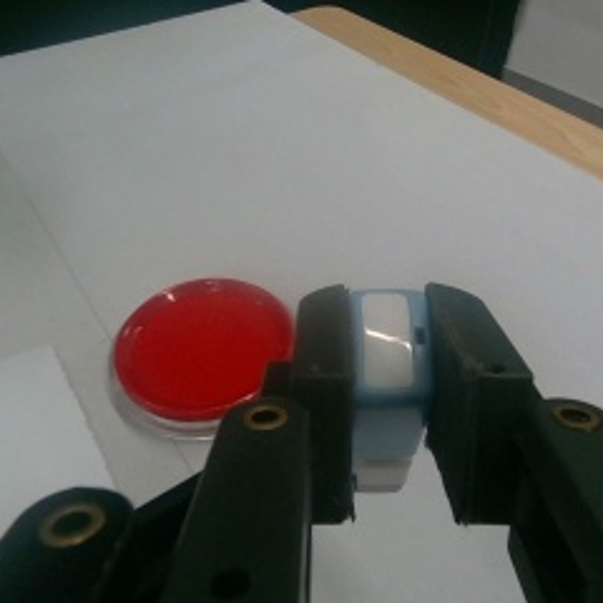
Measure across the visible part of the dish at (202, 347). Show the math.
True size ≈ 7.6 cm
Edge pixels: (133, 410), (261, 290)
Size in the image = √((261 − 133)² + (410 − 290)²) = 175 px
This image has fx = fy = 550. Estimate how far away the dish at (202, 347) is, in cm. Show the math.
Distance from the camera = focal length × true size / size in the image = 550 × 7.6 / 175 = 23.9 cm
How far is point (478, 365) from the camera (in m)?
0.075
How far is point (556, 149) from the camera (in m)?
0.411
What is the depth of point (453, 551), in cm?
18.8
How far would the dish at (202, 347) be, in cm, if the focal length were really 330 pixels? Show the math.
Distance from the camera = focal length × true size / size in the image = 330 × 7.6 / 175 = 14.3 cm
